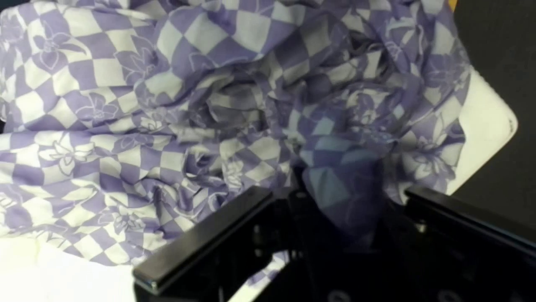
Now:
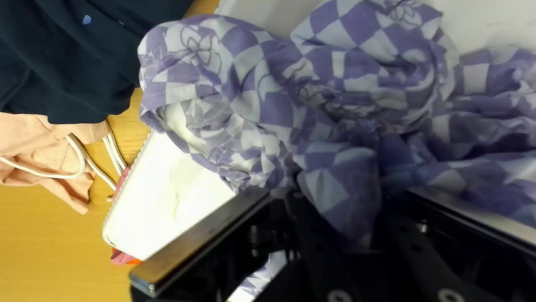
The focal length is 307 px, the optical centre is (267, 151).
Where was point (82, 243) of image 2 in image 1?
out of view
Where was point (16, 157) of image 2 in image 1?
out of view
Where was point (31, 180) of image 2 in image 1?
out of view
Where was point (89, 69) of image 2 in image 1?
out of view
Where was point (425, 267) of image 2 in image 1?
on the gripper
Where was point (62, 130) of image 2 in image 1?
out of view
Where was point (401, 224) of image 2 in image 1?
on the gripper
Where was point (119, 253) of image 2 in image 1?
out of view
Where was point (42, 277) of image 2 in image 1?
out of view
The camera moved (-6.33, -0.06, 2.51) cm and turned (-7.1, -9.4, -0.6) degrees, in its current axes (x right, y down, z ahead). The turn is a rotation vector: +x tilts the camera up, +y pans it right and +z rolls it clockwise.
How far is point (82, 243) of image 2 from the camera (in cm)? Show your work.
Same point in image 1: out of view, so can't triangulate
Depth by eye ≈ 48.5 cm
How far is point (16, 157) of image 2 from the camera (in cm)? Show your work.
Same point in image 1: out of view, so can't triangulate
Depth by eye ≈ 39.3 cm
